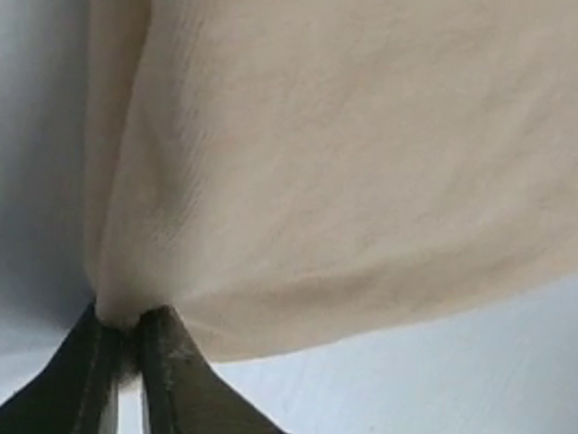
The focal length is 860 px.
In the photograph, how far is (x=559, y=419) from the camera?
0.332 m

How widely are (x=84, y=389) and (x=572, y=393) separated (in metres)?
0.257

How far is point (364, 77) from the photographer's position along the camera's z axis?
144 millimetres

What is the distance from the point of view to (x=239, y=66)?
125 millimetres

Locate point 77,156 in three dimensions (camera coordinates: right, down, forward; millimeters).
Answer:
(-30, -9, 120)

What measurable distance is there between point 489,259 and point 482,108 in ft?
0.165

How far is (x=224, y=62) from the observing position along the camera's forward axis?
123 mm

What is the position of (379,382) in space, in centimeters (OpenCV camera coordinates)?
(2.2, 4.2, 22.4)

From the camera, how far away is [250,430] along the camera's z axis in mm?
89

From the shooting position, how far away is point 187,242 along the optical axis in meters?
0.139

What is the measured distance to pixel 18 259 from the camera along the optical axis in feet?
0.411

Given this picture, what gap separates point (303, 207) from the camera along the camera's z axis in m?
0.153

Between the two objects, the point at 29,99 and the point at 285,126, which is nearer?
the point at 29,99

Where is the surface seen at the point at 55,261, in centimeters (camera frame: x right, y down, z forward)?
(-3.6, 0.7, 13.1)

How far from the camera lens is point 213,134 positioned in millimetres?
129

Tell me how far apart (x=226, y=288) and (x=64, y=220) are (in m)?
0.038

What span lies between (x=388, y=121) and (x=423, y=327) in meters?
0.077

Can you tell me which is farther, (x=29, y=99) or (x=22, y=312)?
(x=22, y=312)

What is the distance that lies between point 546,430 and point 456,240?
0.168m
